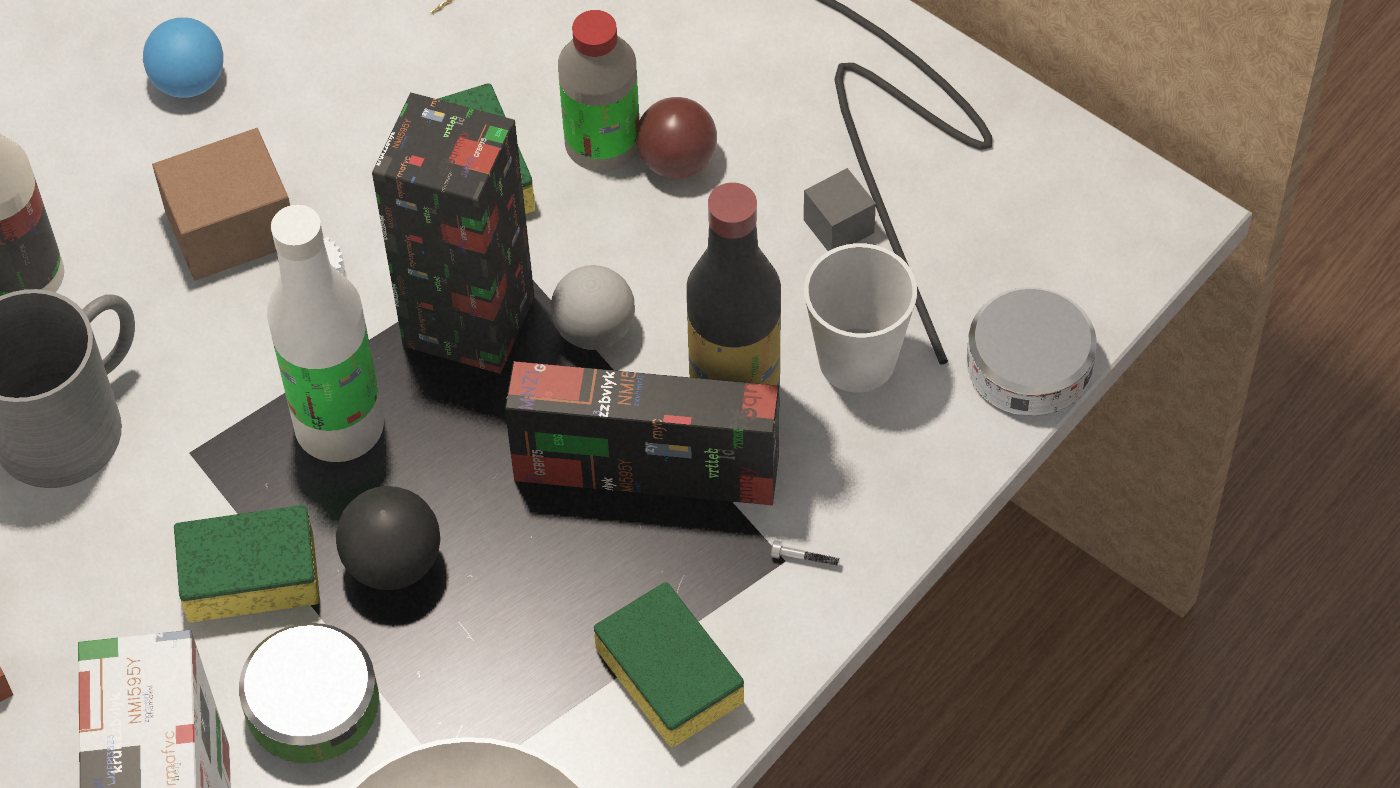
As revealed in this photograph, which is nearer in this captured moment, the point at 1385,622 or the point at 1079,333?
the point at 1079,333

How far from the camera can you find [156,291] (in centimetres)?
216.9

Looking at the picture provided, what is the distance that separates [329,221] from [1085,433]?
72.8 centimetres

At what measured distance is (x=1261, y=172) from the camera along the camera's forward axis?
2191mm

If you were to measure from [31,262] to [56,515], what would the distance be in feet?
0.583

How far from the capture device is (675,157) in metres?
2.172

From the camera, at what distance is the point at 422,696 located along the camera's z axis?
6.566ft

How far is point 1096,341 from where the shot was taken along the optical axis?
2097mm

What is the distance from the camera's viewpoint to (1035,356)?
6.848ft

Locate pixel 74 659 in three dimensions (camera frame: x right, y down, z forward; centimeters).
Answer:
(-40.0, 17.0, 202.0)

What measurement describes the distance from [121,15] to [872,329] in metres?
0.608

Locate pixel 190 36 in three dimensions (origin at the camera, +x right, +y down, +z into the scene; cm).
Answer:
(-35.8, -25.1, 221.6)

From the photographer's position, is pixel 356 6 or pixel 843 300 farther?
pixel 356 6

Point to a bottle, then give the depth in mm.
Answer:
(321, 344), 1975 mm

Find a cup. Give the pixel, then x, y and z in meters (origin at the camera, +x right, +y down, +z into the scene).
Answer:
(859,313), at (0.107, -0.054, 2.126)

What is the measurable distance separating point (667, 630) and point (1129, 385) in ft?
2.150

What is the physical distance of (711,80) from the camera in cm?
225.7

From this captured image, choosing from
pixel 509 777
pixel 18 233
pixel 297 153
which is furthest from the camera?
pixel 297 153

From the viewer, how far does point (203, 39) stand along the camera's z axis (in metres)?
2.221
